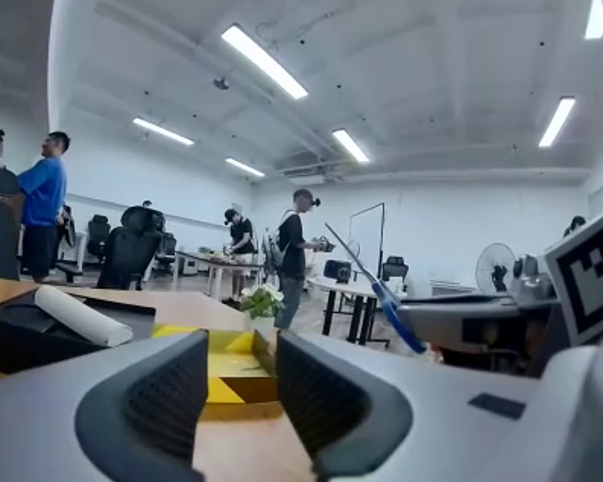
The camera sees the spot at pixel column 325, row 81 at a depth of 319 centimeters.
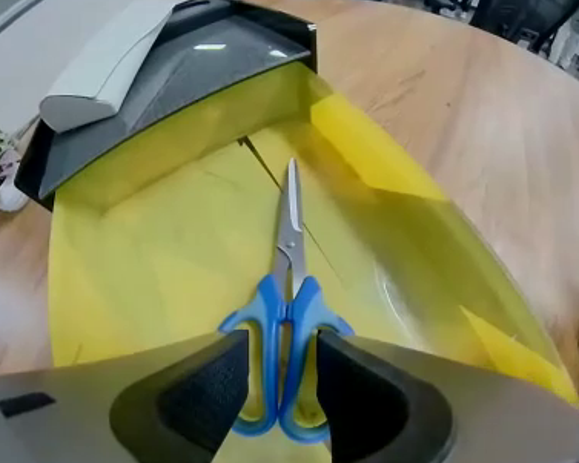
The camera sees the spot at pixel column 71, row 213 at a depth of 12 centimeters.
